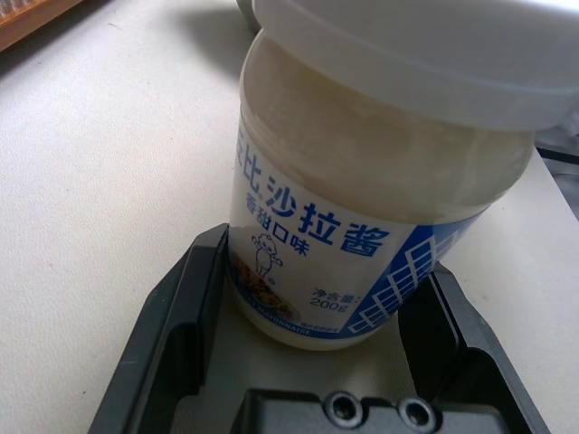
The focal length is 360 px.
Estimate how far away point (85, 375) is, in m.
0.08
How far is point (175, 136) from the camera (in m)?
0.15
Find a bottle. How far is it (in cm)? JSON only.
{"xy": [389, 169], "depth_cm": 5.4}
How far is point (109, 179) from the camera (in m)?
0.12
